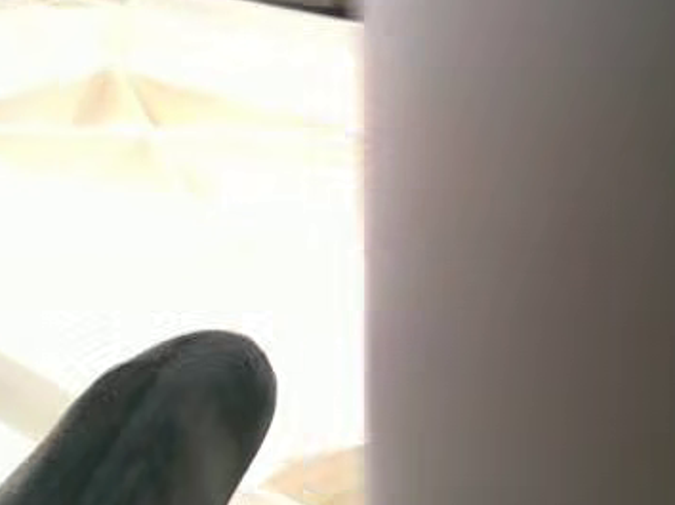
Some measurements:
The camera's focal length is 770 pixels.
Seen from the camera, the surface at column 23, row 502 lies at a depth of 6.5 cm.
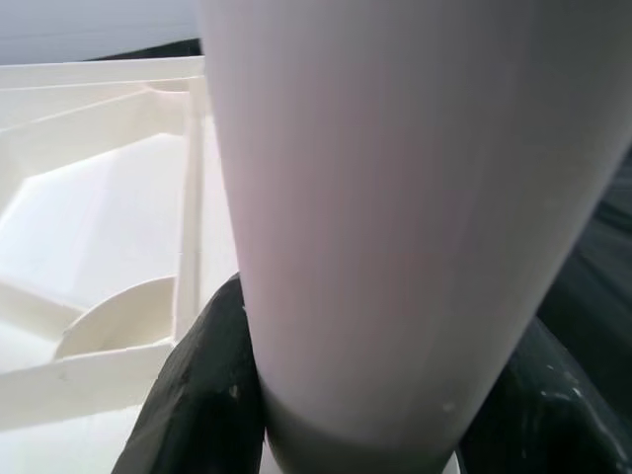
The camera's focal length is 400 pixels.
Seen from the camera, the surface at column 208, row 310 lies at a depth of 7.0 cm.
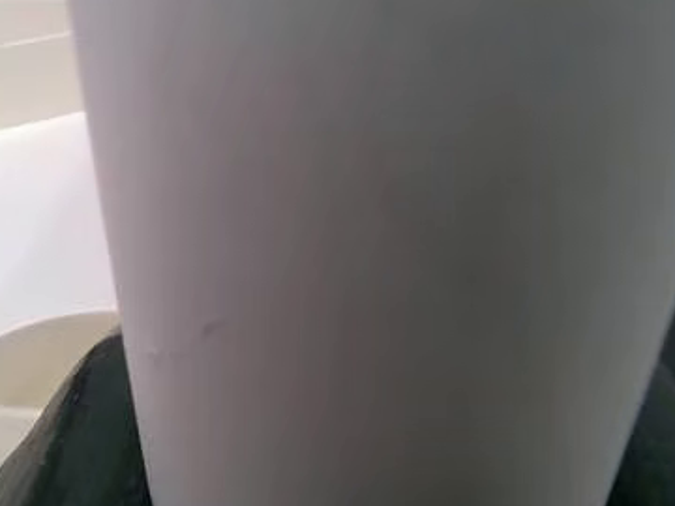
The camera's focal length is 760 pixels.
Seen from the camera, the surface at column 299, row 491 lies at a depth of 5.2 cm.
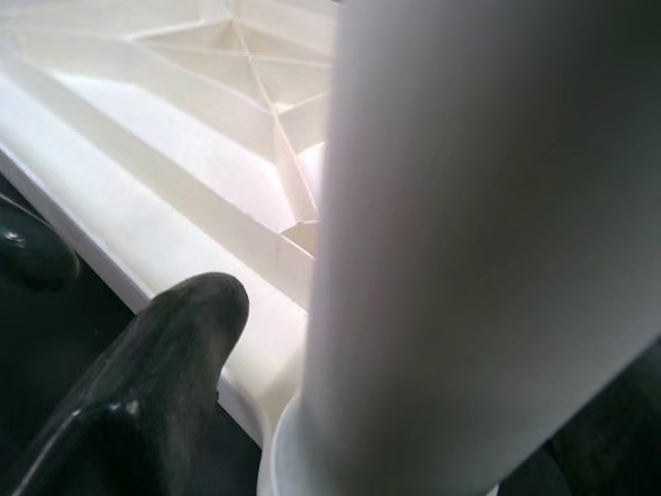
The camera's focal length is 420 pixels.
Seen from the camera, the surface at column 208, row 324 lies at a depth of 7.1 cm.
